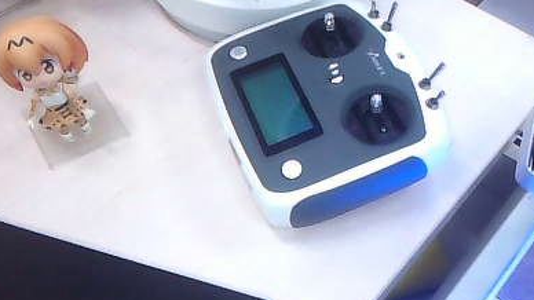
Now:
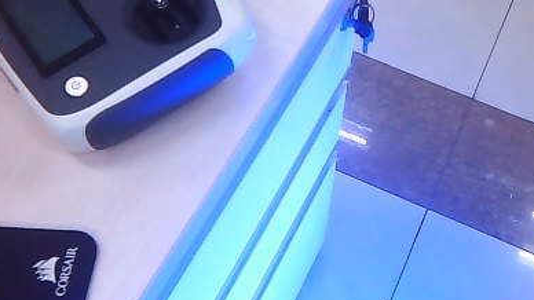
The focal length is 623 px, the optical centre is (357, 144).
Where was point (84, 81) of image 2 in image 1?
[299, 166]
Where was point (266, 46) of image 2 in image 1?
[453, 157]
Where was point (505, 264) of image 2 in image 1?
out of view
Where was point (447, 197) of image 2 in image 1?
out of view
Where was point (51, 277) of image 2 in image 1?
out of view
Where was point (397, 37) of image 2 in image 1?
out of view
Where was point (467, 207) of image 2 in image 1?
out of view
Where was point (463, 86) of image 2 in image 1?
out of view
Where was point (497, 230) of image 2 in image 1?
out of view
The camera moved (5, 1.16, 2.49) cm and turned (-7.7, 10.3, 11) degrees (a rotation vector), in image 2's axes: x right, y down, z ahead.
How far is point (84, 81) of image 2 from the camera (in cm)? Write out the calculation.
In image 1: (299, 166)
Lens distortion: small
Without the rotation = (299, 166) rotated by (7.7, -10.3, -11) degrees = (180, 104)
Disparity in x = 180 − 84 = 96 px
Pixels from centre = 180 − 357 = -177 px
Depth = (focal length × move right − pixels from centre × move ahead) ÷ disparity = (623 × 5 − (-177) × 2.49) ÷ 96 = (3115 − (-440.73)) ÷ 96 = 3555.73 ÷ 96 = 37.0 cm
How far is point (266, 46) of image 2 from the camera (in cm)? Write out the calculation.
In image 1: (453, 157)
Lens distortion: small
Without the rotation = (453, 157) rotated by (7.7, -10.3, -11) degrees = (334, 66)
Disparity in x = 334 − 266 = 68 px
Pixels from centre = 334 − 357 = -23 px
Depth = (focal length × move right − pixels from centre × move ahead) ÷ disparity = (623 × 5 − (-23) × 2.49) ÷ 68 = (3115 − (-57.27)) ÷ 68 = 3172.27 ÷ 68 = 46.7 cm
